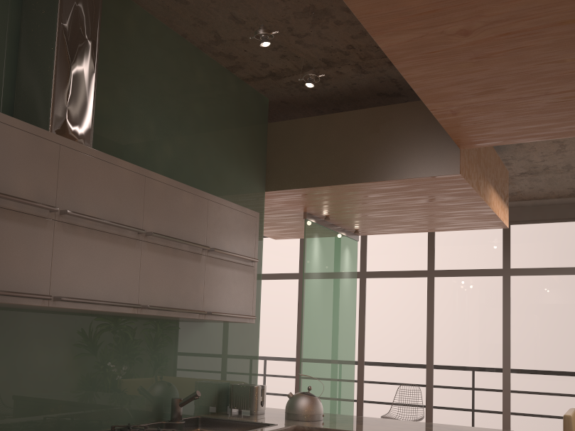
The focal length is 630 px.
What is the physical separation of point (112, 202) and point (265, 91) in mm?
2393

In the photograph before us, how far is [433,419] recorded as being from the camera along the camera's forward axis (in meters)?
8.38

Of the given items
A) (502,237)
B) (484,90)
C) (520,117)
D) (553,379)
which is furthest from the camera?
(502,237)

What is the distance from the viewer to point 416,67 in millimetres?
3198

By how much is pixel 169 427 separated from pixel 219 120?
217cm

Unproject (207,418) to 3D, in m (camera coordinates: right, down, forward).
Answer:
(-0.53, 1.34, 4.05)

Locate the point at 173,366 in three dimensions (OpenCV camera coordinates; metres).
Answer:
(-0.73, 0.96, 3.92)

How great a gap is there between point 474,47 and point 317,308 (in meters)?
3.46

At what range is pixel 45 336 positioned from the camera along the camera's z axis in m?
3.07

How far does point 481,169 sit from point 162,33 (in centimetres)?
267

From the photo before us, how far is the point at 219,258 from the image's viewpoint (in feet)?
12.5

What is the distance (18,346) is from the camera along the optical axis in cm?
293

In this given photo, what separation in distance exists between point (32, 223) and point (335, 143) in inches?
109

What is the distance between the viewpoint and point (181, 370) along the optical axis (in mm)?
3998

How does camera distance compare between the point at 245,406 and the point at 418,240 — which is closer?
the point at 245,406

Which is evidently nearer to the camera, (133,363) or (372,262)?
(133,363)

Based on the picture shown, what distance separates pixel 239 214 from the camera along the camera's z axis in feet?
13.3

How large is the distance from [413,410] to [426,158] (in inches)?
191

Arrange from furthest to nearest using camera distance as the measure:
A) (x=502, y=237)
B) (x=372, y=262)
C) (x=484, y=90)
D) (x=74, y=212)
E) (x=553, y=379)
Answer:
(x=372, y=262)
(x=502, y=237)
(x=553, y=379)
(x=484, y=90)
(x=74, y=212)

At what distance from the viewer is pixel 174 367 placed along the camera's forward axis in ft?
12.9

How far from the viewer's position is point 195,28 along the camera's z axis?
13.6 ft

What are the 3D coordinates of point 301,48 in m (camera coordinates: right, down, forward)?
(0.09, -1.12, 4.38)

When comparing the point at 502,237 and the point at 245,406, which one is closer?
the point at 245,406
